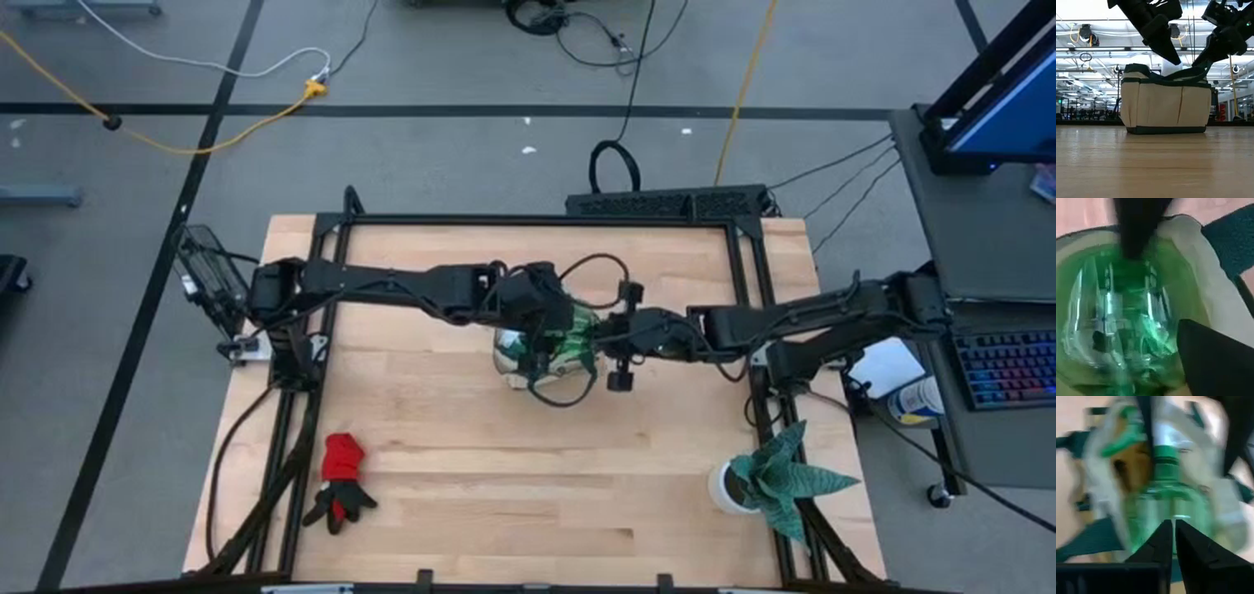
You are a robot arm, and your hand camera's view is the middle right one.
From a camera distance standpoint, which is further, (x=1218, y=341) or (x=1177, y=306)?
(x=1177, y=306)

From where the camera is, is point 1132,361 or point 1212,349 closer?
point 1212,349

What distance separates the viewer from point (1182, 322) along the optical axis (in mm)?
109

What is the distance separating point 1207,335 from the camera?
0.10 m

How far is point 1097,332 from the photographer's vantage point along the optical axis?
118mm

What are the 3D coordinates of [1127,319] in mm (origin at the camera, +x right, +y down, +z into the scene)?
(-11, 9, 121)

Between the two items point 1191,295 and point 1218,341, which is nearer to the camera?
point 1218,341

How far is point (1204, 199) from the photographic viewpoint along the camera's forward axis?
29.7 cm

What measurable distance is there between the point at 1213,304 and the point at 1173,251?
0.03m

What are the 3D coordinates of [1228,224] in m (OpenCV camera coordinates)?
(0.031, -0.031, 0.136)

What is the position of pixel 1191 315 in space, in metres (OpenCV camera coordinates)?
(0.014, 0.007, 0.126)

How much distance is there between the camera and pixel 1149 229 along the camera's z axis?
0.383ft

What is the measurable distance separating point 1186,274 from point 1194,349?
41mm

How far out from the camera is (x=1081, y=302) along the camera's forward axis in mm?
122

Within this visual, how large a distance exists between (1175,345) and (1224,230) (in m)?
0.05

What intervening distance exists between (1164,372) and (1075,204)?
243 mm

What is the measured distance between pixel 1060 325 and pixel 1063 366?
0.055ft

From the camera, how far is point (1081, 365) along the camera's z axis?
11.6cm

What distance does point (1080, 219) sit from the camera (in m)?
0.30

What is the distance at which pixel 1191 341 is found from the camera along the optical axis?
0.10 m
